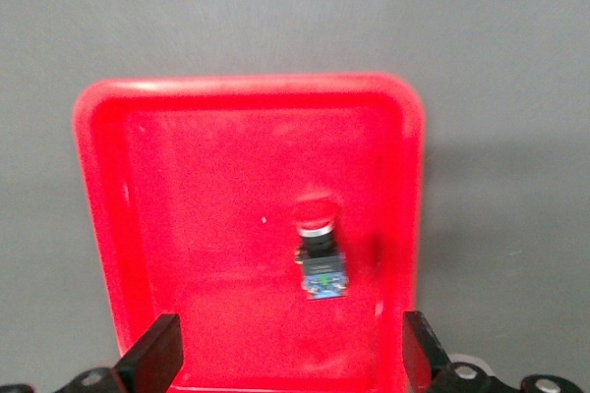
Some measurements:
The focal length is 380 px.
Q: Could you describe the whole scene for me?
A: A bright red tray with rounded corners sits on a plain grey surface, seen from above. Inside it is a single small device with a red round top, a pale ring, a black neck and a blocky base with a bit of green. Two dark gripper fingers reach in from the bottom left and bottom right.
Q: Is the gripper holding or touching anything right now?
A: The gripper's fingers are spread open with nothing held between them.
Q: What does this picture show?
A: It shows an open robot gripper above a red tray that contains what looks like a red push-button switch.
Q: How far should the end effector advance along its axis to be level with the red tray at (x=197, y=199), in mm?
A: 170 millimetres
